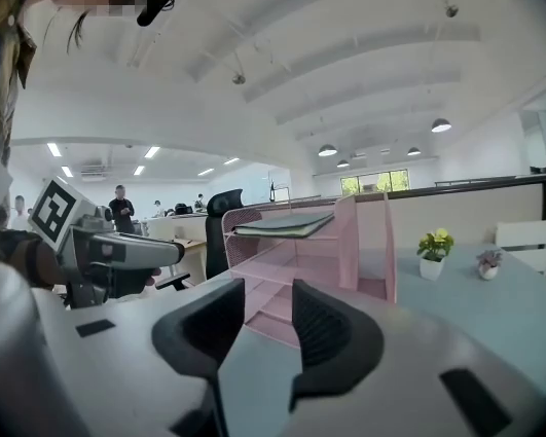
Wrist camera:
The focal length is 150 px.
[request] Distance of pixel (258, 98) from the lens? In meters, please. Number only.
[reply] 2.942
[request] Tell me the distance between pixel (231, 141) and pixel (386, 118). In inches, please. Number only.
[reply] 172.4
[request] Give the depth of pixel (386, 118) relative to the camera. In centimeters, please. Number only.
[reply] 331.1
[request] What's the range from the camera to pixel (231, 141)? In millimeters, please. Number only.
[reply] 3464
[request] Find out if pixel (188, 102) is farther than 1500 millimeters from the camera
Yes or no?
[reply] Yes.
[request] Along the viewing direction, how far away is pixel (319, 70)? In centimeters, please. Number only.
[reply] 227.5
